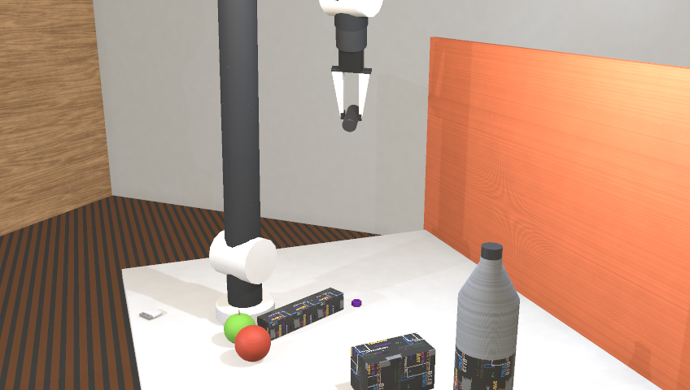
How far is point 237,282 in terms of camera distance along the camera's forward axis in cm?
139.1

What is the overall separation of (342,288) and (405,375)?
454 mm

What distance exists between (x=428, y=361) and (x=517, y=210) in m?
0.509

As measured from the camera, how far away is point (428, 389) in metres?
1.177

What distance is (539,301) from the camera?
1492mm

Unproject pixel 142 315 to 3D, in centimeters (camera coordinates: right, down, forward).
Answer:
(-42.3, 25.3, 143.5)

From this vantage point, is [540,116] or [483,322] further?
[540,116]

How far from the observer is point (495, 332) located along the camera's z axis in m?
0.961

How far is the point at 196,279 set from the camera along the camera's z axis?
1.630 meters

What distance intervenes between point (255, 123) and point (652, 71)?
709 mm

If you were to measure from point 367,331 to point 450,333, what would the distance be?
0.166 meters

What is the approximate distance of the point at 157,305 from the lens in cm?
149.9

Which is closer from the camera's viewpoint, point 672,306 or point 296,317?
point 672,306

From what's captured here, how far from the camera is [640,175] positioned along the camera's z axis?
3.863 feet

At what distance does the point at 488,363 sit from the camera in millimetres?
975

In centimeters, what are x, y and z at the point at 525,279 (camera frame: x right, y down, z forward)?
(40.2, 18.8, 153.2)

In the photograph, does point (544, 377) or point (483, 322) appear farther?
point (544, 377)
